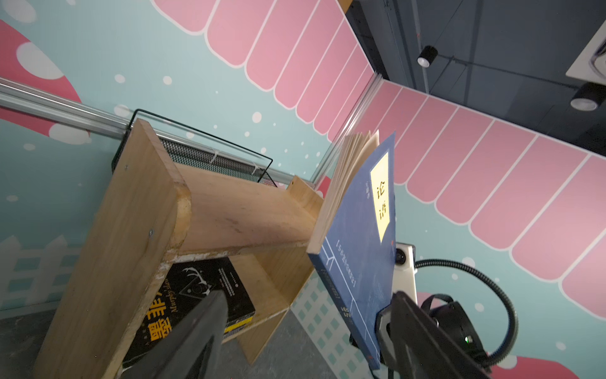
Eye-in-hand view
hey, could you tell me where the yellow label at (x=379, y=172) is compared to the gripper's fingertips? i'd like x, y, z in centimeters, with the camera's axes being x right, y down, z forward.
(6.7, -6.0, 9.9)
